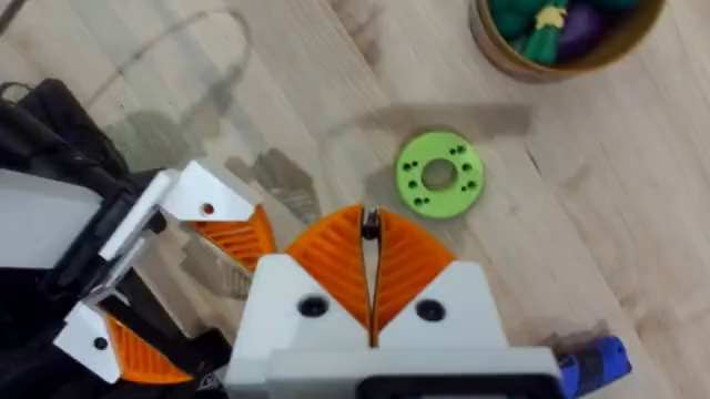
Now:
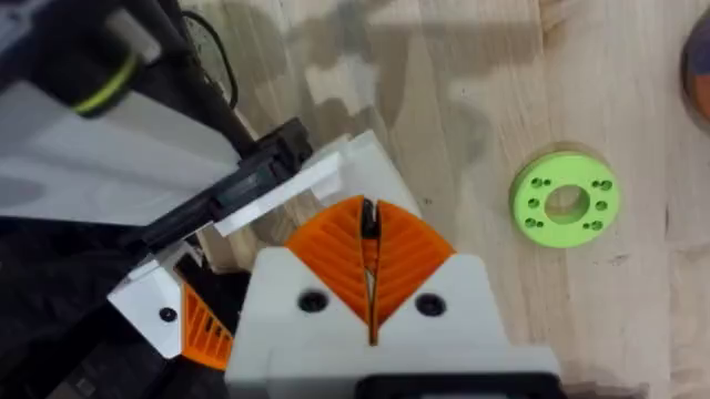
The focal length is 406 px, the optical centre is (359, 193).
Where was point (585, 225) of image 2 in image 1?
[463, 188]
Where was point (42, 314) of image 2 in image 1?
out of view
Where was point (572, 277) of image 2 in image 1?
[483, 239]
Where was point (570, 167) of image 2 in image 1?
[427, 145]
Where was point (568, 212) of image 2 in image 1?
[444, 182]
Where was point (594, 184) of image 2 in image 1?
[452, 152]
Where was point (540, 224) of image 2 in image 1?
[427, 200]
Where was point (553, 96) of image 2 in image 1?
[392, 97]
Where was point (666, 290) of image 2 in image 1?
[569, 224]
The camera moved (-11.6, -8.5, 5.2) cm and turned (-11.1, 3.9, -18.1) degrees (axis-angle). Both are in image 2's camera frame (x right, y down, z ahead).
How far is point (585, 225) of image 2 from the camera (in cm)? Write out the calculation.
Same point in image 1: (463, 188)
Lens distortion: small
Without the rotation = (463, 188) rotated by (11.1, -3.9, 18.1) degrees = (444, 139)
Parallax in x = 444 - 585 = -141 px
Pixels from centre = 444 - 359 = 85 px
Depth = (focal length * move right - pixels from centre * move ahead) / parallax = (406 * (-11.6) - 85 * 5.2) / (-141) = (-4709.6 - 442) / (-141) = -5151.6 / (-141) = 36.5 cm
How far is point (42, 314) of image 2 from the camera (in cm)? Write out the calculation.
Same point in image 1: out of view, so can't triangulate
Estimated depth ≈ 102.7 cm
